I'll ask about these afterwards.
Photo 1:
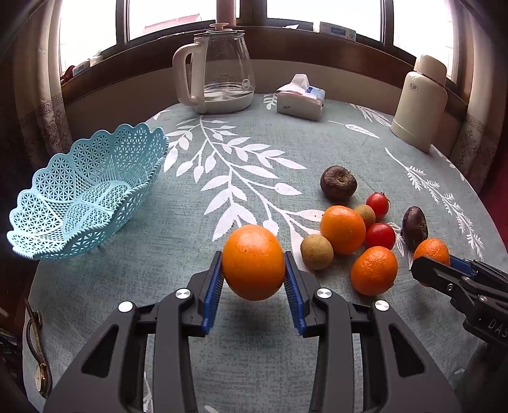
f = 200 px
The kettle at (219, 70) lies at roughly thirty-three centimetres from the camera.
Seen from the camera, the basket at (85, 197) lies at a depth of nineteen centimetres.
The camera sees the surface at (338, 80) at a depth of forty-nine centimetres.
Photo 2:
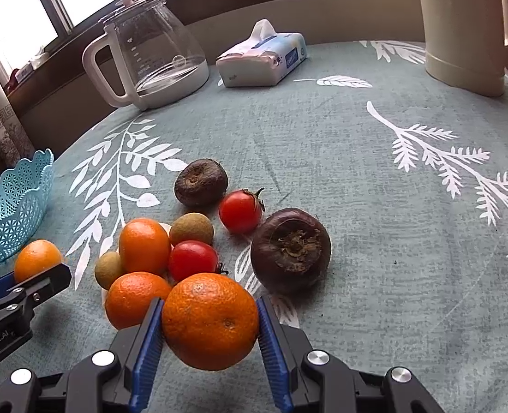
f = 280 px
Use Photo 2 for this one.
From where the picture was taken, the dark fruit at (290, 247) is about fourteen centimetres away.
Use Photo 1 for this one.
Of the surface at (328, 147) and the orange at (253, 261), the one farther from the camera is the surface at (328, 147).
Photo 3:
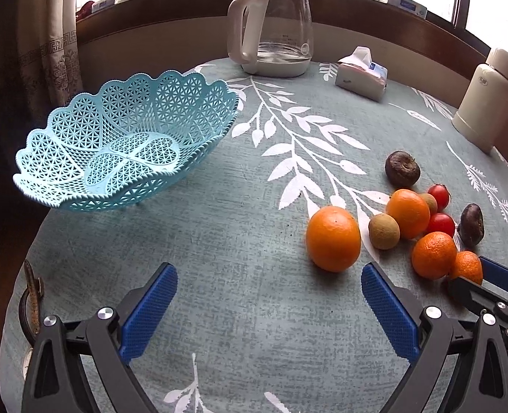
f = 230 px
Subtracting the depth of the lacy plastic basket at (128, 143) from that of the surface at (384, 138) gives four centimetres.
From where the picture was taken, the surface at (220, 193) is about nineteen centimetres away.
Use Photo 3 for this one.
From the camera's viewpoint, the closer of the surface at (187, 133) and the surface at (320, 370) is the surface at (320, 370).
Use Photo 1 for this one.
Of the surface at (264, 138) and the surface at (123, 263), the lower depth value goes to the surface at (123, 263).
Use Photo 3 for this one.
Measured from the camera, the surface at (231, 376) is ten centimetres away.
